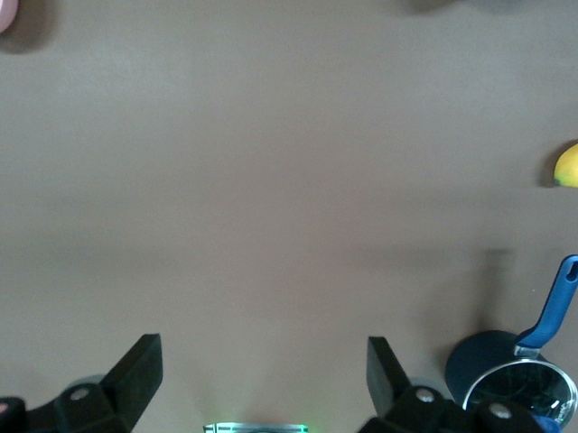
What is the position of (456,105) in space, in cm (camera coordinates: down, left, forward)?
(-16.0, -23.4, 49.2)

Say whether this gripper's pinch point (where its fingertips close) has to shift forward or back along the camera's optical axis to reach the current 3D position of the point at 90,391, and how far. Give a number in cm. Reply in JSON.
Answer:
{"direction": "back", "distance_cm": 5.8}

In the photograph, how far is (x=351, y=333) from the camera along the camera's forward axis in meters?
0.593

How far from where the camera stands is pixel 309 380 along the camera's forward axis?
621 mm

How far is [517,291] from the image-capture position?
0.568 m

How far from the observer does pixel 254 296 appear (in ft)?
1.892

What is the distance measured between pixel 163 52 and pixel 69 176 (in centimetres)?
23.7

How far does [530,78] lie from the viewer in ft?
1.579

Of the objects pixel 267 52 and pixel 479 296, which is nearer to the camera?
pixel 267 52

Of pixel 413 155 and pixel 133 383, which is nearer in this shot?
pixel 133 383

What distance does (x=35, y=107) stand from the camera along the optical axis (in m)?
0.502

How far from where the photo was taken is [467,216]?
0.535m

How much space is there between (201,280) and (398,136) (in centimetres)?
37.9

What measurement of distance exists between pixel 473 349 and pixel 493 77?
419 mm

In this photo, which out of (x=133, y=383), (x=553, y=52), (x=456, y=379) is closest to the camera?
(x=133, y=383)

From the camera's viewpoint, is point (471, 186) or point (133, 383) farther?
point (471, 186)

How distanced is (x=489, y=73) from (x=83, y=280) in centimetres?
69.8

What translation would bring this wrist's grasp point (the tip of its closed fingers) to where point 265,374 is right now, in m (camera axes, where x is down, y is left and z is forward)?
(0.220, 0.036, 0.456)

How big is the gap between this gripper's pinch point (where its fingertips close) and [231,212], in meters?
0.389

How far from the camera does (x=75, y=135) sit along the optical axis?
51.2cm

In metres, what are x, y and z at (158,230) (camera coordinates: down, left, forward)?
(0.020, 0.209, 0.550)

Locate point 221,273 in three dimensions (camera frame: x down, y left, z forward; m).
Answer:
(0.091, 0.113, 0.567)

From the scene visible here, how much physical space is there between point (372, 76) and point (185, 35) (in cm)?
26.3

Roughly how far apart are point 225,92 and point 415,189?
0.313m

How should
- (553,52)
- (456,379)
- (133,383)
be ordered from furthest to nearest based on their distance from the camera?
(456,379)
(553,52)
(133,383)

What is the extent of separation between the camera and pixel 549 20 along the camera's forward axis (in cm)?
46.2

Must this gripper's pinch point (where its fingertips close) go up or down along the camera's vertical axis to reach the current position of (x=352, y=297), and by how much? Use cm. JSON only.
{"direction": "down", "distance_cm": 7.1}
